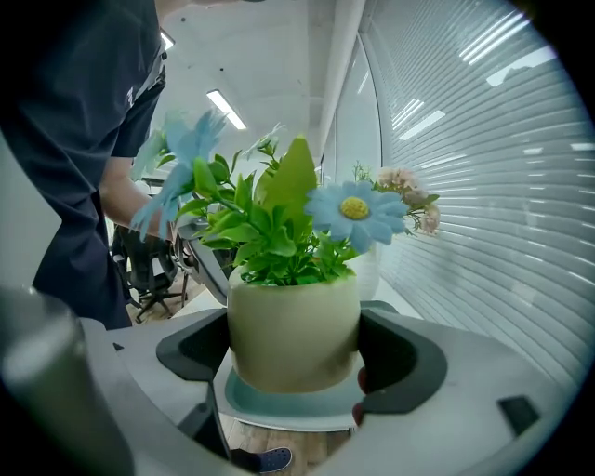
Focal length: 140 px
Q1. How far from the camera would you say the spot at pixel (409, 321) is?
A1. ~63 millimeters

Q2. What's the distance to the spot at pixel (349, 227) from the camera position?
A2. ~68 millimeters

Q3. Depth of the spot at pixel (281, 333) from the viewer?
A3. ~66 millimeters

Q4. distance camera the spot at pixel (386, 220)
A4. ~69 millimeters

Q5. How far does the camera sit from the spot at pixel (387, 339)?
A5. ~60 millimeters

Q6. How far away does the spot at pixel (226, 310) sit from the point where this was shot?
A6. ~89 millimeters

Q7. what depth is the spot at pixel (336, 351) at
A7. ~70 millimeters

